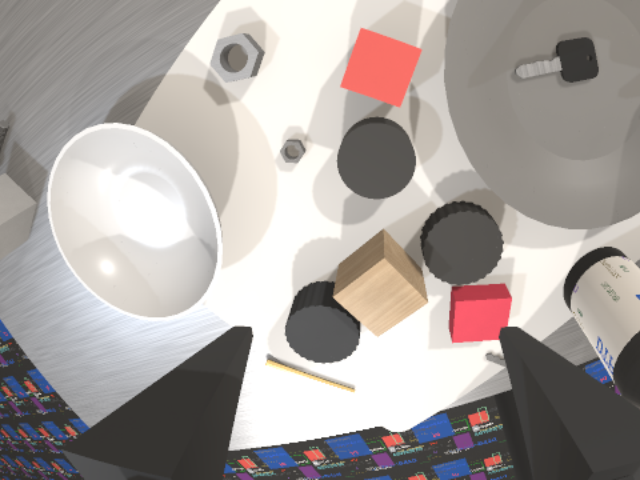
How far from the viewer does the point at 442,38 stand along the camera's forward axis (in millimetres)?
197

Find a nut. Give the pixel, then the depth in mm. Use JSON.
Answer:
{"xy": [290, 158], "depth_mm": 235}

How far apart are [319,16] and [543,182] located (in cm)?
16.2

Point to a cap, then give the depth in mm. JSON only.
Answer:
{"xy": [376, 158], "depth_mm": 210}

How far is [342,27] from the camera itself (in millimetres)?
203

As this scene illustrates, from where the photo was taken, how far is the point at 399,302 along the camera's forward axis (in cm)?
22.8

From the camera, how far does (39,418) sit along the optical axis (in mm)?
1599

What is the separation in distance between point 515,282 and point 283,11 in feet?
0.757

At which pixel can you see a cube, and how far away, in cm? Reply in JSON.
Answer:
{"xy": [380, 284], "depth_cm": 22.4}

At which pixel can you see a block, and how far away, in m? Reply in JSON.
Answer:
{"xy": [479, 312], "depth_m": 0.249}

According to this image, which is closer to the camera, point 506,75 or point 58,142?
point 506,75

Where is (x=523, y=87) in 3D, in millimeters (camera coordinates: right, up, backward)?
(114, 88, -198)

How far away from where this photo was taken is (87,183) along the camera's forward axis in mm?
249

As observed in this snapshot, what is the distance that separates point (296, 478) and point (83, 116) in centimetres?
157.9

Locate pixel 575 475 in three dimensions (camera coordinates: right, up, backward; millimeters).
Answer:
(51, -49, -60)

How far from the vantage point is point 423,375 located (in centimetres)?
30.2

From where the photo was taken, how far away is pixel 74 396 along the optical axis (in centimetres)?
39.3

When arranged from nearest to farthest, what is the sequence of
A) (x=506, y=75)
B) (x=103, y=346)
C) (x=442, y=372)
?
1. (x=506, y=75)
2. (x=442, y=372)
3. (x=103, y=346)

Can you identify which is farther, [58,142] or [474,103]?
[58,142]

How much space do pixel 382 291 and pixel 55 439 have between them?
231.5 cm

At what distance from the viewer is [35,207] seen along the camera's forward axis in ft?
0.925
